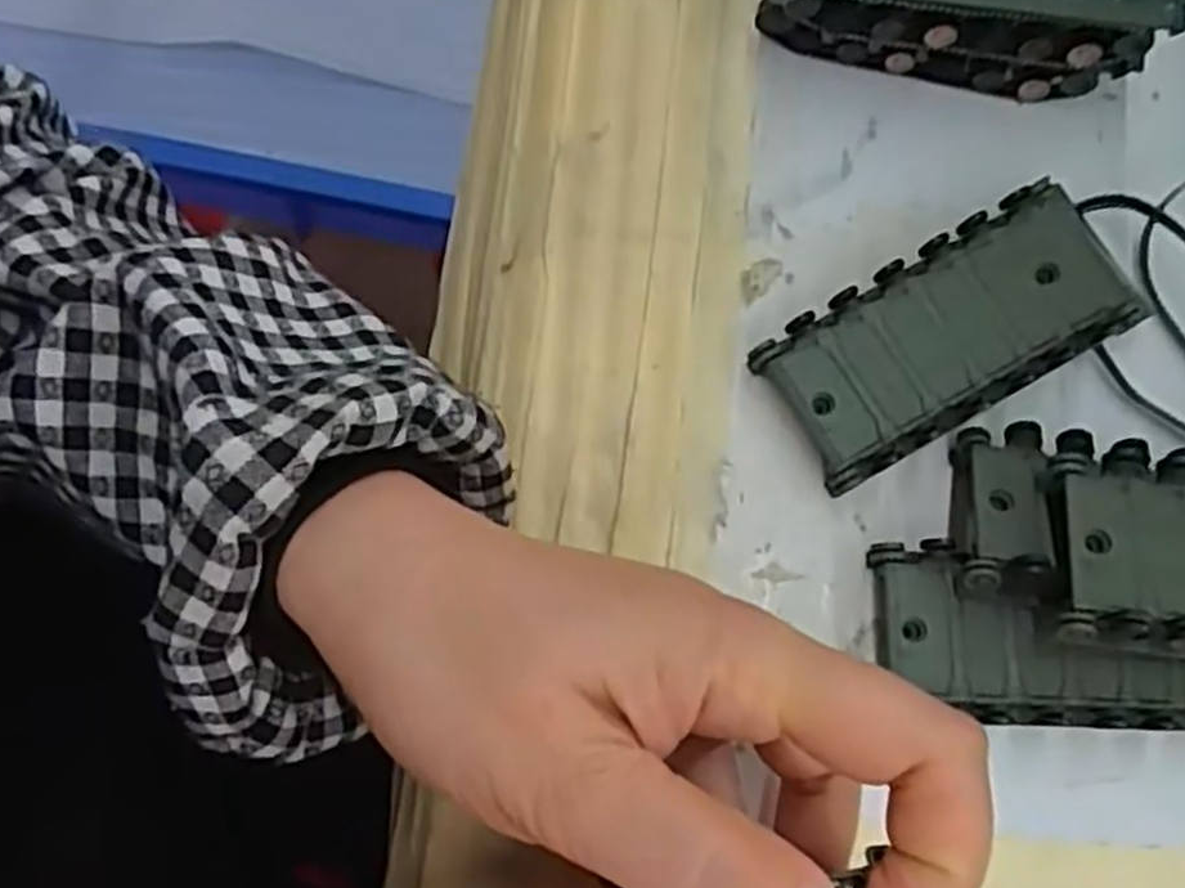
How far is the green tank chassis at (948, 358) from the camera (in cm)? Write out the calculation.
Edges: (794, 419), (1101, 243)
Physical span ≈ 9.0 cm
Apparent span = sqrt((1101 - 794)^2 + (419 - 243)^2) = 354 px
Focal length ≈ 1010 px
Depth = focal length * physical span / apparent span = 1010 * 9.0 / 354 = 25.7 cm
